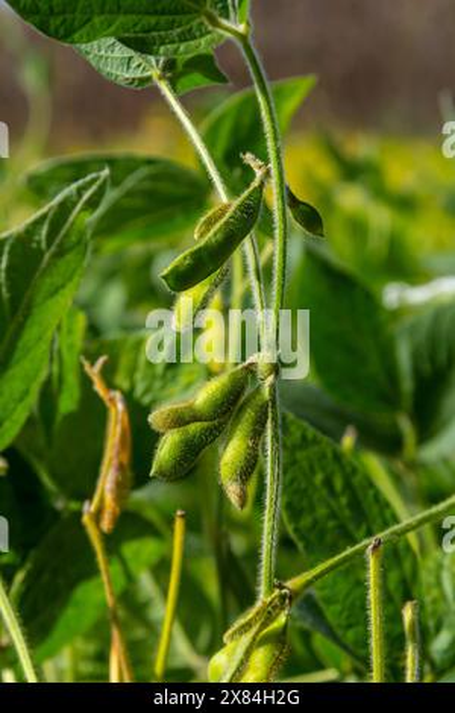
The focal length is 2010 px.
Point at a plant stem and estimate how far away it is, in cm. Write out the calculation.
Position in the image: (278, 304)
Opposite edges: (246, 35), (269, 590)
Apparent span = sqrt((269 - 246)**2 + (590 - 35)**2) = 555 px
Physical span ~ 17.0 cm
Distance from the camera = focal length * physical span / apparent span = 2010 * 17.0 / 555 = 61.6 cm
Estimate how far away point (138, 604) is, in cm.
102.1
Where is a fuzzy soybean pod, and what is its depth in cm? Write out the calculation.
Position in the image: (244, 446)
Opposite edges: (232, 504), (261, 384)
Apparent span = sqrt((261 - 232)**2 + (504 - 384)**2) = 123 px
Physical span ~ 3.8 cm
Distance from the camera = focal length * physical span / apparent span = 2010 * 3.8 / 123 = 62.1 cm
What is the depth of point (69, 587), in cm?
86.2
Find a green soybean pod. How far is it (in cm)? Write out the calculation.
Position in the image: (217, 240)
Opposite edges: (173, 290), (267, 172)
Apparent span = sqrt((267 - 173)**2 + (290 - 172)**2) = 151 px
Physical span ~ 4.6 cm
Distance from the camera = focal length * physical span / apparent span = 2010 * 4.6 / 151 = 61.2 cm
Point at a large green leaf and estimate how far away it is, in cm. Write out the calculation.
Position in the image: (338, 525)
Opposite edges: (290, 416), (393, 674)
Apparent span = sqrt((393 - 290)**2 + (674 - 416)**2) = 278 px
Physical span ~ 10.7 cm
Distance from the camera = focal length * physical span / apparent span = 2010 * 10.7 / 278 = 77.4 cm
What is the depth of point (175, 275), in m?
0.604
